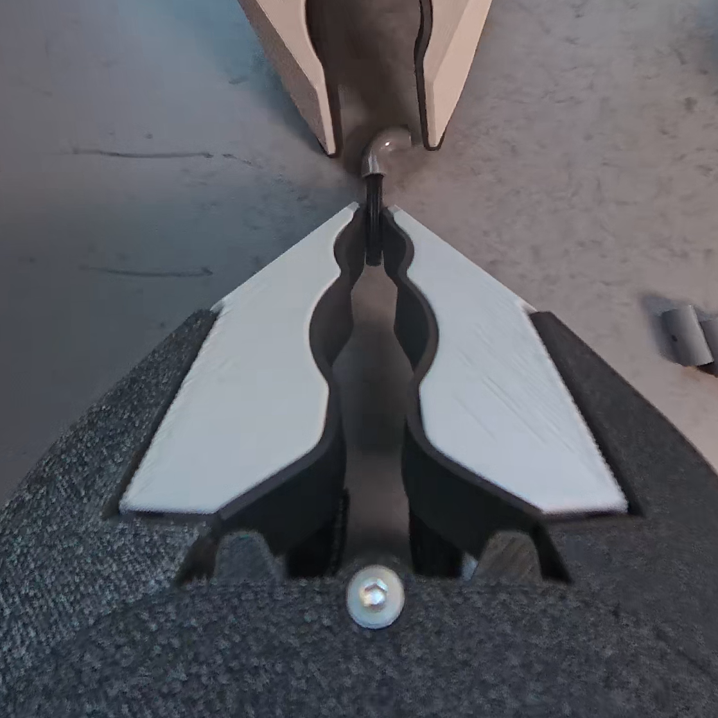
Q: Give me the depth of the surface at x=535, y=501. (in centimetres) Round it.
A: The surface at x=535, y=501 sits about 7 cm away.
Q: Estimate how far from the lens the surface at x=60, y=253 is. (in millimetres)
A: It's roughly 152 mm from the lens.
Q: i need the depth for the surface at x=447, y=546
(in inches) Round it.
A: About 6 in from the camera.
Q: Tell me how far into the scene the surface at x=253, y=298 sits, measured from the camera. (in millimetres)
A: About 98 mm.
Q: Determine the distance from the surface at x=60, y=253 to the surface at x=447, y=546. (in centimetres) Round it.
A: They're about 14 cm apart.
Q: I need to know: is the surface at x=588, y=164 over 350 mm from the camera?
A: no
